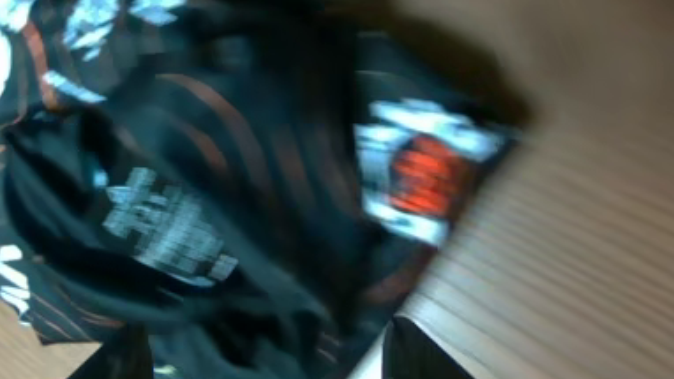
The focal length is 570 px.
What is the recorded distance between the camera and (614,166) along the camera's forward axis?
0.186 meters

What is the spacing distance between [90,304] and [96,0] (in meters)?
0.105

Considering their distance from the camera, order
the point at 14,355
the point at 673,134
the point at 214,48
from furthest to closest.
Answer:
the point at 14,355, the point at 673,134, the point at 214,48

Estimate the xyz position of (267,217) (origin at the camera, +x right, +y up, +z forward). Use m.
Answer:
(-0.021, -0.008, 0.168)

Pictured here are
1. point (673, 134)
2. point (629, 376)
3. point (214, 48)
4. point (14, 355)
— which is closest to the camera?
point (214, 48)

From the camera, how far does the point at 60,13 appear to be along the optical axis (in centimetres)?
17.4

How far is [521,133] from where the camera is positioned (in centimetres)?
19.1

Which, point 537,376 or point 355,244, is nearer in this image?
point 355,244

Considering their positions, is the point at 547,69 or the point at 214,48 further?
the point at 547,69

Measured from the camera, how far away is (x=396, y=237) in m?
0.185

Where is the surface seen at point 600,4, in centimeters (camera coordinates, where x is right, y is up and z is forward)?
(7.7, 5.5, 17.6)

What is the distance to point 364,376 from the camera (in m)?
0.229

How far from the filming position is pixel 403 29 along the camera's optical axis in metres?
0.193

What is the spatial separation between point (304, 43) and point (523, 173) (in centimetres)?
8.3

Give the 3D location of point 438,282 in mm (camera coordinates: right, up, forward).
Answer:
(35, -33, 211)

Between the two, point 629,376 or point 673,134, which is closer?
point 673,134

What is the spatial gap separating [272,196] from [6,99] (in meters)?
0.104

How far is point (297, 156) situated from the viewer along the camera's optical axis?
0.166m

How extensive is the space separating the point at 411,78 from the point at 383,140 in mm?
20

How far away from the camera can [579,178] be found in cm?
19.0

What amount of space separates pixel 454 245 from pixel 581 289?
41 mm

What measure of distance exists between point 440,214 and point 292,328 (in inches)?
2.34

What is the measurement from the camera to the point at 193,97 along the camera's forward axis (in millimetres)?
156
